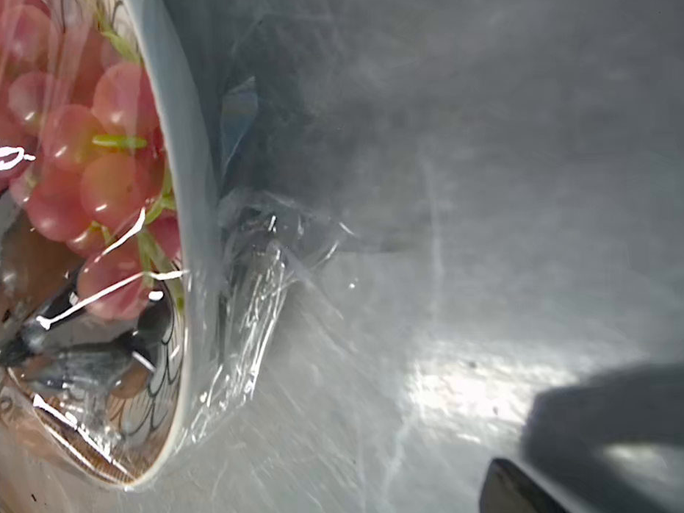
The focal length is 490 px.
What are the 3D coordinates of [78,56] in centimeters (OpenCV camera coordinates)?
(-7.3, -5.2, 12.2)

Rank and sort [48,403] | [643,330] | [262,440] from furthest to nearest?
[262,440], [48,403], [643,330]

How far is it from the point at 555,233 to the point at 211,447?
147 mm

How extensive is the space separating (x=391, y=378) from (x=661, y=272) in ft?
0.194

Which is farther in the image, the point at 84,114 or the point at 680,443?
the point at 84,114

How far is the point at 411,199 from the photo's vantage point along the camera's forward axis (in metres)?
0.112

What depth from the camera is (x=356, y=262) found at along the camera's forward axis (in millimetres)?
125

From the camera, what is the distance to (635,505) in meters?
0.105

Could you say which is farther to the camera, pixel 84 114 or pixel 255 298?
pixel 255 298

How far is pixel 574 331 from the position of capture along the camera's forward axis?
102 millimetres

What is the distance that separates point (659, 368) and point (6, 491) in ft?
1.925

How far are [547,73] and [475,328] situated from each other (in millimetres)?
48

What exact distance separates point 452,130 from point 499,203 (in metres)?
0.016

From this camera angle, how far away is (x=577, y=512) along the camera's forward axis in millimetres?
112

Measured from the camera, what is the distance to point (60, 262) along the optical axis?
12.5cm

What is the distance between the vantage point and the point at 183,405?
0.115 m

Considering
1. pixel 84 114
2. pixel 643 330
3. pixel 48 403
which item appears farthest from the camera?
pixel 48 403

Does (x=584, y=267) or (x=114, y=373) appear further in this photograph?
(x=114, y=373)

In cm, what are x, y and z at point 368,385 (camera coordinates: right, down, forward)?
(0.5, 3.0, 13.4)

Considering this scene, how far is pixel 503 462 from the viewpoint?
10.2 centimetres

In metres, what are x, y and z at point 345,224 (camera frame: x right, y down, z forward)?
(0.000, -0.008, 0.123)

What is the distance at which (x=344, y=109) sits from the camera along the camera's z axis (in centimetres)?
11.5

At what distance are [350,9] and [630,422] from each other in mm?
90
